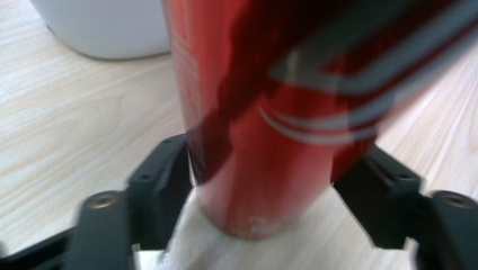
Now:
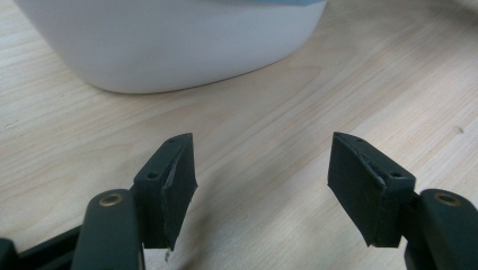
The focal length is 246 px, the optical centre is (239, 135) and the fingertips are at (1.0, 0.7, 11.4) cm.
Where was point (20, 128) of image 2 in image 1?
[22, 91]
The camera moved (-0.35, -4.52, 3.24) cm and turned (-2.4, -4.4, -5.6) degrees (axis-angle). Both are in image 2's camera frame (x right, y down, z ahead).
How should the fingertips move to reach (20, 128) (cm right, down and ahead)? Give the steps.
Same point in image 1: (22, 91)
Lens distortion: small
Without the rotation = (22, 91) rotated by (2.4, 4.4, 5.6) degrees = (57, 64)
Parallax in y = 64 - 128 = -64 px
Pixels from centre = 64 - 135 = -71 px
Depth = (focal length × move down - pixels from centre × move ahead) / parallax = (246 × (-4.52) - (-71) × 3.24) / (-64) = (-1111.92 - (-230.04)) / (-64) = -881.88 / (-64) = 13.8 cm
Right of the camera = (x - centre x) × depth / focal length = (20 - 239) × 13.8 / 246 = -12.3 cm
Down from the camera = (y - centre y) × depth / focal length = (128 - 135) × 13.8 / 246 = -0.4 cm
From the fingertips = (right, down, depth) - fingertips = (-12.3, -0.4, 13.8) - (1.0, 0.7, 11.4) = (-13.3, -1.1, 2.4) cm
Would the fingertips close on that exact spot? no
